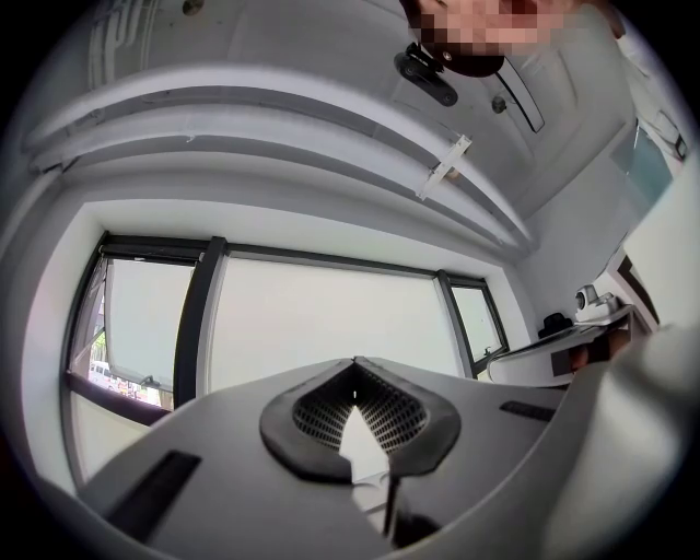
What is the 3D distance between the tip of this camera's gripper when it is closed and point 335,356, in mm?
767

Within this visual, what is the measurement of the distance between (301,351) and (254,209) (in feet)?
2.268

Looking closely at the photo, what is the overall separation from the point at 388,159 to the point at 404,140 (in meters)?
0.128

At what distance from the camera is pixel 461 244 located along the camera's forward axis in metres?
1.258

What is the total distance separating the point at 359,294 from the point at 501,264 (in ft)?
6.157

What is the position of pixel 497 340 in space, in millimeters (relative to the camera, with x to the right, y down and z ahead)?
(1606, 678, 1411)

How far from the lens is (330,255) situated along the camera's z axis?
102.2 cm

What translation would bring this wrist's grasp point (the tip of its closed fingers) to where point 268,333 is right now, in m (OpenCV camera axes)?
(-0.406, 0.204, 0.613)

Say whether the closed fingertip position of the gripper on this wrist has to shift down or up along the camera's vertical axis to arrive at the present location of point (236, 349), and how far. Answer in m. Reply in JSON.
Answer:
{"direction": "down", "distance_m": 0.265}

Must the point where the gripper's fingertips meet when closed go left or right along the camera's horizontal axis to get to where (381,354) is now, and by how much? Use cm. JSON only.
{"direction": "right", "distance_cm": 16.2}

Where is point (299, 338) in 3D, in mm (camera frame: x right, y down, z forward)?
(-259, 293, 770)

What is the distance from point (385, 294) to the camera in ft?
3.668

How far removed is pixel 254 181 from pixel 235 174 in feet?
0.388

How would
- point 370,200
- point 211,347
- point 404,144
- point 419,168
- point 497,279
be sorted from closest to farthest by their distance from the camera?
point 211,347, point 404,144, point 419,168, point 370,200, point 497,279

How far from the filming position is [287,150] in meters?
0.663

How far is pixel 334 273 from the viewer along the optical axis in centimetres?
103.6

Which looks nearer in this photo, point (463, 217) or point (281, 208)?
point (281, 208)

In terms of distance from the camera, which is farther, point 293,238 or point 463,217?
point 463,217

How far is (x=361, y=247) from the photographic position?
0.987 m

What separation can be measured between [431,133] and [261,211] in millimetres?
861

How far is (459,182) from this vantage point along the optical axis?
0.888 m

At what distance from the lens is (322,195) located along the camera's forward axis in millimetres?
820

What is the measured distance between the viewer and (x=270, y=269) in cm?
87.8

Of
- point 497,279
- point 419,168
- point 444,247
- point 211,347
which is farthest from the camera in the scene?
point 497,279

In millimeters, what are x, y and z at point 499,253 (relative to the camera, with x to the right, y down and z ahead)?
(1954, -348, 1742)

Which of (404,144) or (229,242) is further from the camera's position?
(229,242)

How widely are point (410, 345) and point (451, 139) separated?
1.217 meters
